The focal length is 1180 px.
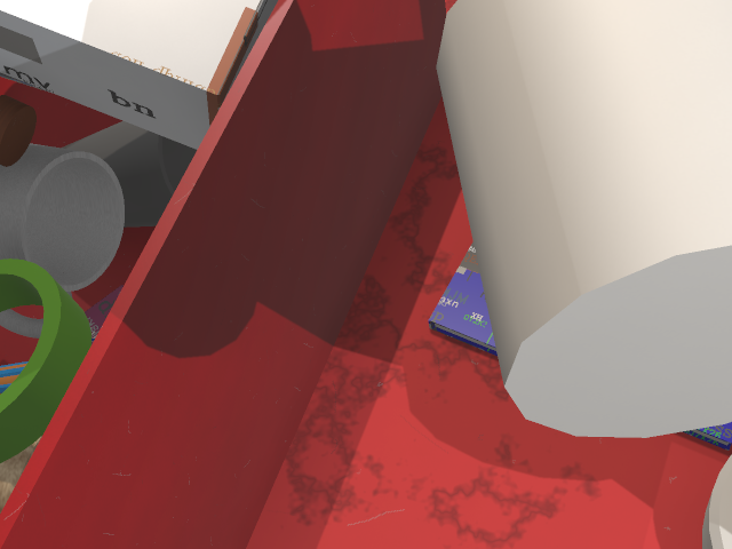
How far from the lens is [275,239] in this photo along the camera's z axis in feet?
1.729

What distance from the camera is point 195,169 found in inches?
17.39

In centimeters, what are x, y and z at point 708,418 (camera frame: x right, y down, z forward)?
(8.3, 3.5, 28.5)

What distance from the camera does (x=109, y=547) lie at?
0.445 meters

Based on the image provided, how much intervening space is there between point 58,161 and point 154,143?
0.073 m

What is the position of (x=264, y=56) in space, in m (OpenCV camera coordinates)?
(-0.040, -0.086, 0.469)

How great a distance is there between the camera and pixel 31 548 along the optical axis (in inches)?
15.37

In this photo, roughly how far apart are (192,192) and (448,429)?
9.17 inches

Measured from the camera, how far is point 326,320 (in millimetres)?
625

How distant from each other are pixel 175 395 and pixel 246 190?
3.46 inches

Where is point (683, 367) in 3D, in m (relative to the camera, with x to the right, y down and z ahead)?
(0.070, 0.020, 0.260)

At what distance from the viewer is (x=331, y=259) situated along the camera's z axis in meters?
0.607

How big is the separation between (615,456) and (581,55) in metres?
0.378

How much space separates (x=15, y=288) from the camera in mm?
522

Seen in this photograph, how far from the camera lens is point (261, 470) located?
0.586 metres

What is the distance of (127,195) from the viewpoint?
632mm

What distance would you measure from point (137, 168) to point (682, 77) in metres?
0.421
